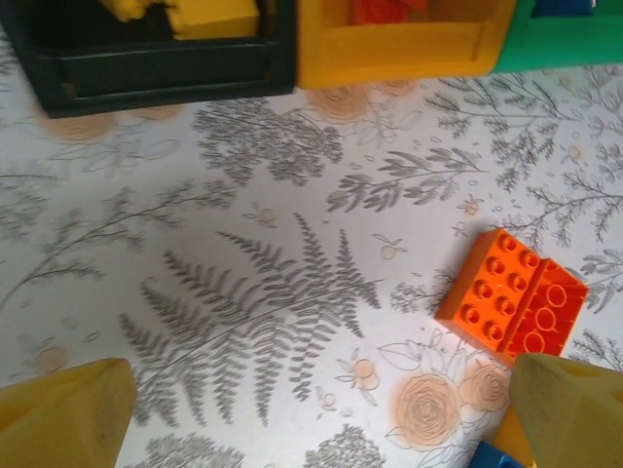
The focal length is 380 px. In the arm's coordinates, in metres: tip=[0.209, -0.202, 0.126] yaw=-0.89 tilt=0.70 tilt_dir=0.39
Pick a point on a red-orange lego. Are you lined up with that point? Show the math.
Red-orange lego: pixel (511, 302)
Where the gripper would land if it went straight down: (271, 343)
Offset right in the image ~ 0.129 m
Offset up in the image ~ 0.020 m
Image right, in the arm's axes = (cos(yaw), sin(yaw)) = (cos(-0.89), sin(-0.89)) = (0.629, -0.777)
Image up, in the arm's axes = (-sin(yaw), cos(yaw)) = (0.777, 0.629)
Move = offset right * image right + offset up * image up = 0.129 * (0.629, -0.777) + 0.020 * (0.777, 0.629) = (0.097, -0.088) m
Goal = tip + move = (0.209, -0.202) + (0.097, -0.088) = (0.306, -0.290) m
Length of the move = sqrt(0.097**2 + (-0.088)**2) = 0.131 m
Lined up (within 0.02 m)? 0.131 >= 0.02, so no
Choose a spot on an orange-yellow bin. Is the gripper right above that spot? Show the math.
Orange-yellow bin: pixel (455, 39)
Where the gripper would land if it went straight down: (271, 343)
Offset right in the image ~ 0.094 m
Offset up in the image ~ 0.162 m
Image right, in the arm's axes = (cos(yaw), sin(yaw)) = (cos(-0.89), sin(-0.89)) = (0.629, -0.777)
Image up, in the arm's axes = (-sin(yaw), cos(yaw)) = (0.777, 0.629)
Move = offset right * image right + offset up * image up = 0.094 * (0.629, -0.777) + 0.162 * (0.777, 0.629) = (0.185, 0.029) m
Goal = tip + move = (0.209, -0.202) + (0.185, 0.029) = (0.394, -0.173) m
Length of the move = sqrt(0.185**2 + 0.029**2) = 0.187 m
Lined up (within 0.02 m)? 0.187 >= 0.02, so no
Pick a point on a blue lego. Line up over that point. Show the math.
Blue lego: pixel (485, 452)
Where the gripper would land if it went straight down: (271, 343)
Offset right in the image ~ 0.117 m
Offset up in the image ~ -0.061 m
Image right, in the arm's axes = (cos(yaw), sin(yaw)) = (cos(-0.89), sin(-0.89)) = (0.629, -0.777)
Image up, in the arm's axes = (-sin(yaw), cos(yaw)) = (0.777, 0.629)
Move = offset right * image right + offset up * image up = 0.117 * (0.629, -0.777) + (-0.061) * (0.777, 0.629) = (0.026, -0.129) m
Goal = tip + move = (0.209, -0.202) + (0.026, -0.129) = (0.235, -0.331) m
Length of the move = sqrt(0.026**2 + (-0.129)**2) = 0.132 m
Lined up before the move (within 0.02 m)? 0.132 >= 0.02, so no
